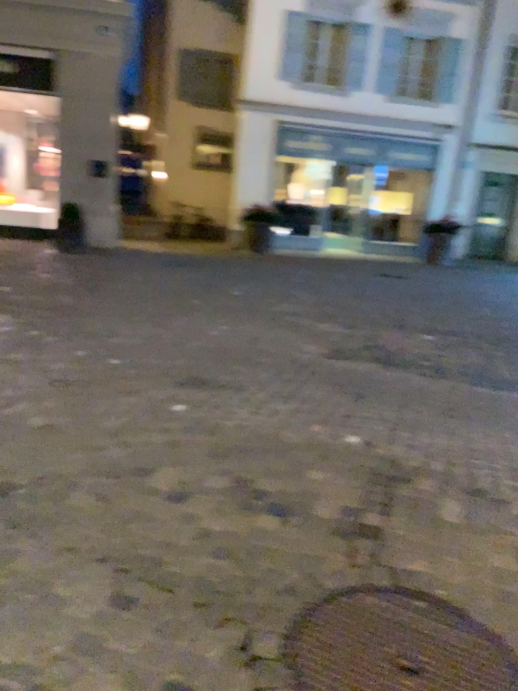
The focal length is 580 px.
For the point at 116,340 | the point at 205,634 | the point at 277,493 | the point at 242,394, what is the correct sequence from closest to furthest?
the point at 205,634
the point at 277,493
the point at 242,394
the point at 116,340

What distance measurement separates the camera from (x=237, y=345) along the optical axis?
4.89 metres

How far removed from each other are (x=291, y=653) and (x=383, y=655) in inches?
11.0

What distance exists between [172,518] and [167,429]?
85 centimetres

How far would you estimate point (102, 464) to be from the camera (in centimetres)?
272

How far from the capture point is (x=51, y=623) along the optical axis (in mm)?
1751

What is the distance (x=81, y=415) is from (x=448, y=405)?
2412mm

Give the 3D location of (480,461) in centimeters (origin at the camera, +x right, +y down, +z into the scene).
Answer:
(119, 66, 309)

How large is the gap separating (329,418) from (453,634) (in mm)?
1722

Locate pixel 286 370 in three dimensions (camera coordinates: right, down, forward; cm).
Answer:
(21, 24, 437)

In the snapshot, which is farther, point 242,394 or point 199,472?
point 242,394

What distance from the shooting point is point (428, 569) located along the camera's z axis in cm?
217

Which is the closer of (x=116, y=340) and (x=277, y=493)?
(x=277, y=493)

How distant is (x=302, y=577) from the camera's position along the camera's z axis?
2.07 metres

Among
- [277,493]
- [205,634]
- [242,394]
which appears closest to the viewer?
[205,634]

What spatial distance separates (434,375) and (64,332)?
3.02 m

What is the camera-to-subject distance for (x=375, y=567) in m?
2.16

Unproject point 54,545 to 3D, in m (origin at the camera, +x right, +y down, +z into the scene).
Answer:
(-0.75, 0.76, 2.12)

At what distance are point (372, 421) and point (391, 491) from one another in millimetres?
859

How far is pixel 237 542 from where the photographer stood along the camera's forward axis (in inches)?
87.9

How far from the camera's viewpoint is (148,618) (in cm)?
181

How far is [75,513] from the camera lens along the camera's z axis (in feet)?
7.64
